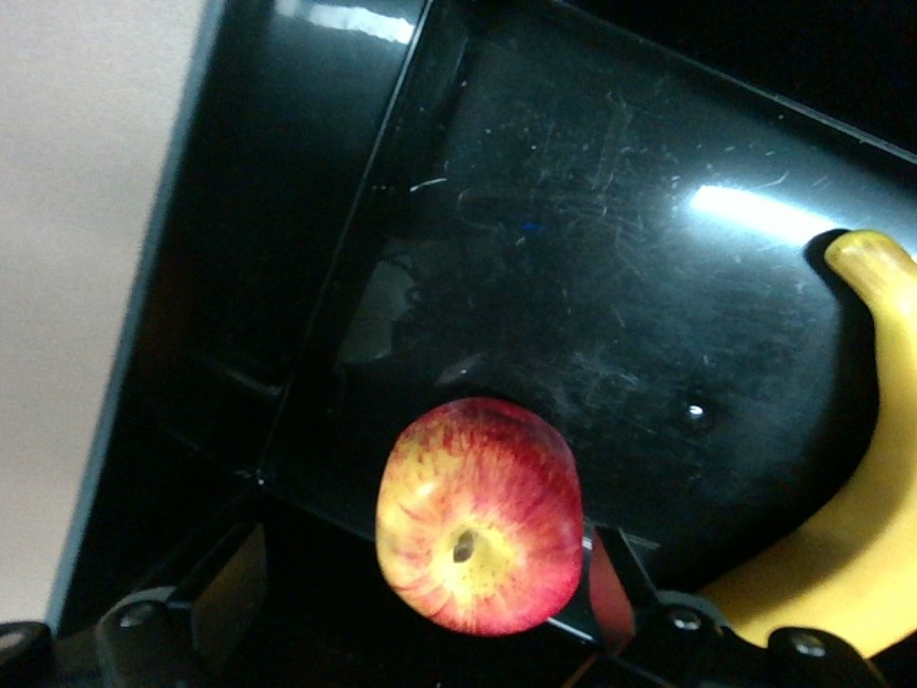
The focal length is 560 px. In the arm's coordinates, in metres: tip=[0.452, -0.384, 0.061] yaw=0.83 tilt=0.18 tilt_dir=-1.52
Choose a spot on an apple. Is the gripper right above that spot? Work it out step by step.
Apple: at (480, 516)
Spot straight below the gripper: (428, 560)
Gap right in the image ≈ 0.016 m
Gap up in the image ≈ 0.016 m
Image right, in the arm's axes = (cos(yaw), sin(yaw)) = (cos(0.83), sin(0.83)) = (0.675, 0.738)
Image up, in the arm's axes = (-sin(yaw), cos(yaw)) = (-0.738, 0.675)
Move = gap right × image right + gap up × image up = 0.016 × (0.675, 0.738) + 0.016 × (-0.738, 0.675) = (-0.001, 0.023) m
Target = tip + move = (0.452, -0.384) + (-0.001, 0.023) = (0.451, -0.361) m
Length of the move = √((-0.001)² + 0.023²) = 0.023 m
Lined up (within 0.02 m)? 0.023 ≥ 0.02, so no
